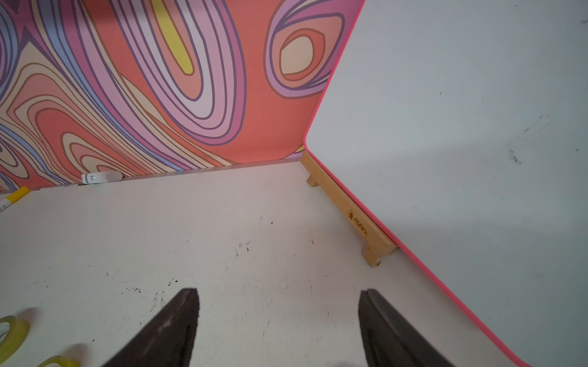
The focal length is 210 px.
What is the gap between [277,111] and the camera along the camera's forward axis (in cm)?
42.2

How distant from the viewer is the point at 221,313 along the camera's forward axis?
0.250m

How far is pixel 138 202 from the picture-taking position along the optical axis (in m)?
0.389

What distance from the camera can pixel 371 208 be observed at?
10.77 inches

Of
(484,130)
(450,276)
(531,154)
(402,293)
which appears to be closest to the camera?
(531,154)

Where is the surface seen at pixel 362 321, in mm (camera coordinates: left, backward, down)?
(-29, -90, 55)

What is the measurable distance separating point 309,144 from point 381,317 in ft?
1.043

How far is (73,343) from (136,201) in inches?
8.69

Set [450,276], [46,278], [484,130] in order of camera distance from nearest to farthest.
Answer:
[484,130], [450,276], [46,278]

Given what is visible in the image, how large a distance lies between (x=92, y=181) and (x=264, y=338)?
0.475 meters

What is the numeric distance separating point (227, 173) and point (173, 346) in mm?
380

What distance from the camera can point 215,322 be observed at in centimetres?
24.4

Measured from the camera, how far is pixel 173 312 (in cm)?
7.5

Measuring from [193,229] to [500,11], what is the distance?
0.424 m

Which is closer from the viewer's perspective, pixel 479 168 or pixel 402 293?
pixel 479 168

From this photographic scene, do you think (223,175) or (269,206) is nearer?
(269,206)

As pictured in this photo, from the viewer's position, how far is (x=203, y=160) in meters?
0.478

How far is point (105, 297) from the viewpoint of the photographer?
270 millimetres

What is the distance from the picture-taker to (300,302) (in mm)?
254

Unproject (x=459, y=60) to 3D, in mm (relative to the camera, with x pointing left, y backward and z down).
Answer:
(-152, -199, -106)

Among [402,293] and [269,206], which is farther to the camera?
[269,206]

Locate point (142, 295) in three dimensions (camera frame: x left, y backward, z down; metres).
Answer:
(0.203, -0.269, 0.139)

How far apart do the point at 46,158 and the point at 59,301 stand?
1.162ft
